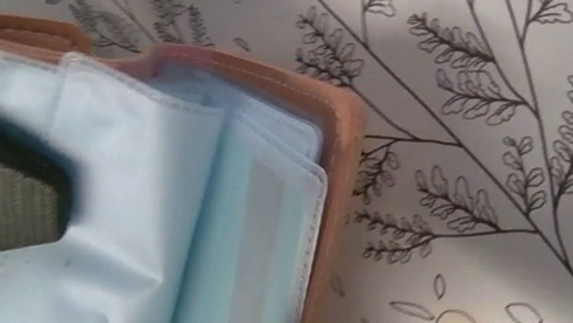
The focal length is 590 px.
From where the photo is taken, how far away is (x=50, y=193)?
11.1cm

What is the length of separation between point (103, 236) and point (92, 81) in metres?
0.03

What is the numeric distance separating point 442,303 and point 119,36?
0.11m

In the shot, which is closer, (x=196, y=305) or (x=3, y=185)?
(x=3, y=185)

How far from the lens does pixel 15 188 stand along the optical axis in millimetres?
110

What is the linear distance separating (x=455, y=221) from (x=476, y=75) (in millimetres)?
28

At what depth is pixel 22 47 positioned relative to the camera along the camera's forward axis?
4.32 inches

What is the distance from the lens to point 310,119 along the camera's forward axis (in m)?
0.11

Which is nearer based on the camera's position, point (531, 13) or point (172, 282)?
point (531, 13)

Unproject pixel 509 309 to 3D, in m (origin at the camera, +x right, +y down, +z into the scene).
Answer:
(0.041, 0.028, 0.108)

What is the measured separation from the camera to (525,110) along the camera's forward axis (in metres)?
0.10

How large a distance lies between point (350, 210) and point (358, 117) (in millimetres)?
21

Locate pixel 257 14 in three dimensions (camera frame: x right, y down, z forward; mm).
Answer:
(-7, -33, 132)

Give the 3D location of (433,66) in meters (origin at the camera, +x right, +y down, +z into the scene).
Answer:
(0.028, -0.018, 0.110)

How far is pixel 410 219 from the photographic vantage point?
117 millimetres

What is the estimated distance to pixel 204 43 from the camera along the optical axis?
0.14m

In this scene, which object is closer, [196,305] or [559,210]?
[559,210]

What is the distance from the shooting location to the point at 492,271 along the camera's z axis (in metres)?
0.11

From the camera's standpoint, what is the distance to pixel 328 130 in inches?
4.31

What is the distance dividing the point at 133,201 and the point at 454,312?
6.7 cm

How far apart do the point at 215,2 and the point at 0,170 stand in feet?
0.20
